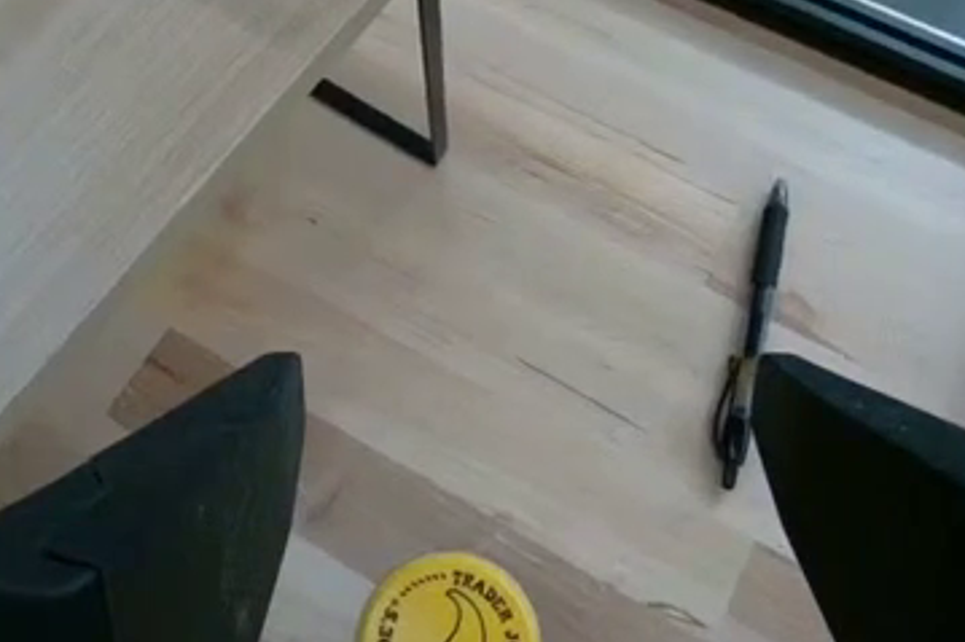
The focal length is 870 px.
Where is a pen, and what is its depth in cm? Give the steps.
Position in the image: (751, 329)
Edge pixels: (722, 484), (776, 182)
Apparent size = √((776 - 722)² + (484 - 182)²) = 307 px
Real size ≈ 13.8 cm
Depth = focal length · real size / apparent size = 870 · 13.8 / 307 = 39.1 cm
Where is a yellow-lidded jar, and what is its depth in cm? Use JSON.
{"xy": [450, 635], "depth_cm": 22.8}
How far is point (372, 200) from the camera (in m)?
0.399
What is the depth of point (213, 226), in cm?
39.4
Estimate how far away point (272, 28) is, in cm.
25.9
